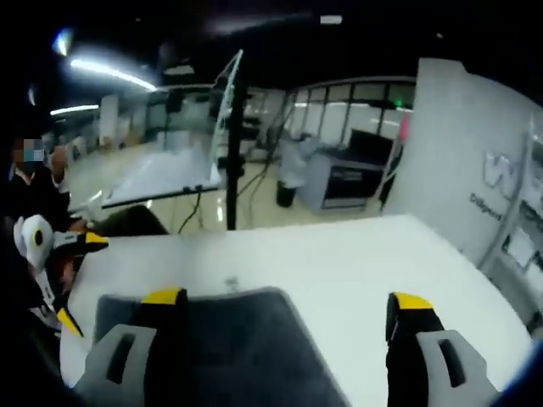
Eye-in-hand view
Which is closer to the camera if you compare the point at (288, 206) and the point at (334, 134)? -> the point at (288, 206)
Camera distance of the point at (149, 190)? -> approx. 0.9 feet
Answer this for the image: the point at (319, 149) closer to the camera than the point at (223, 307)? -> nope
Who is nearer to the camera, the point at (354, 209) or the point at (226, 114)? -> the point at (226, 114)
